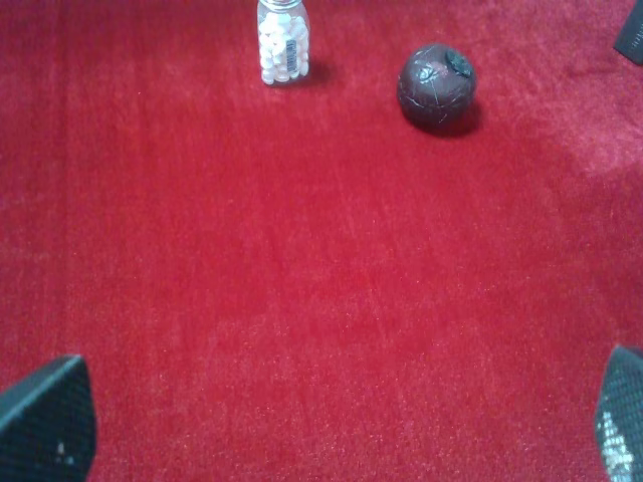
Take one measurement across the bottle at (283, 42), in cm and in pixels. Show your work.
True size ≈ 3.9 cm
Edges: (258, 42), (308, 42)
Size in pixels = 308 - 258 = 50 px
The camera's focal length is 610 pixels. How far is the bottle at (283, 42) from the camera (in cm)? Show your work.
Depth = focal length · true size / size in pixels = 610 · 3.9 / 50 = 47.6 cm
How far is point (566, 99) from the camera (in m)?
0.510
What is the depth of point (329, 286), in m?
0.406
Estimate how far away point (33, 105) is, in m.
0.475
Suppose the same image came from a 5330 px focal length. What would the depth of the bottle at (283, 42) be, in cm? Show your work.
Depth = focal length · true size / size in pixels = 5330 · 3.9 / 50 = 415.7 cm
